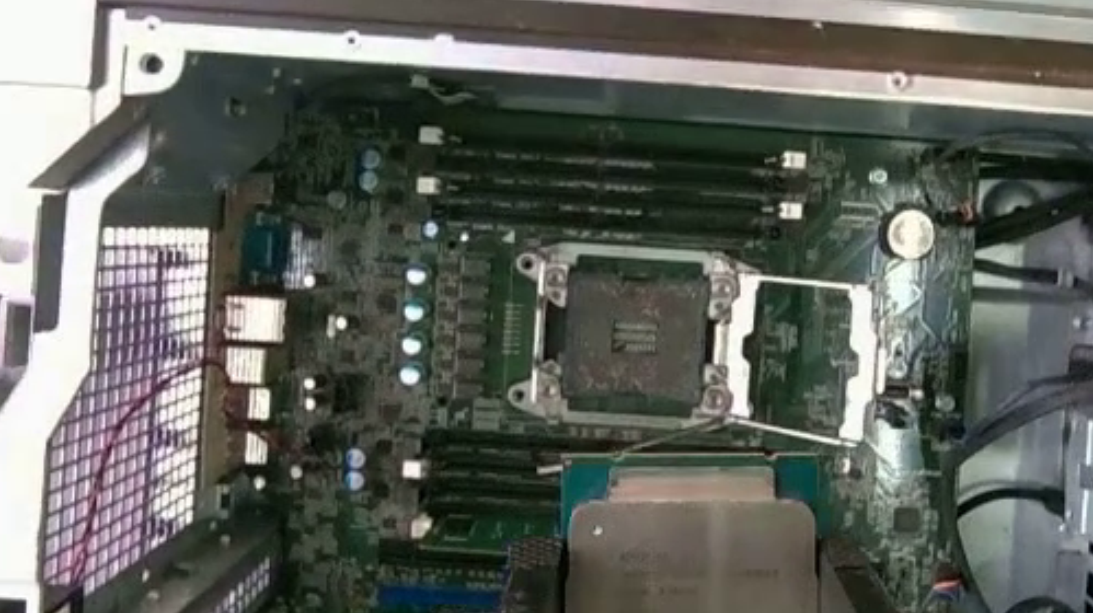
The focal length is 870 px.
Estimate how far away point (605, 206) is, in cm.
36.6
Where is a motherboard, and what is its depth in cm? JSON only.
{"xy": [522, 294], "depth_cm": 36.5}
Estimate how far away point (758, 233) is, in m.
0.37
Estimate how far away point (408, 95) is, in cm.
34.3
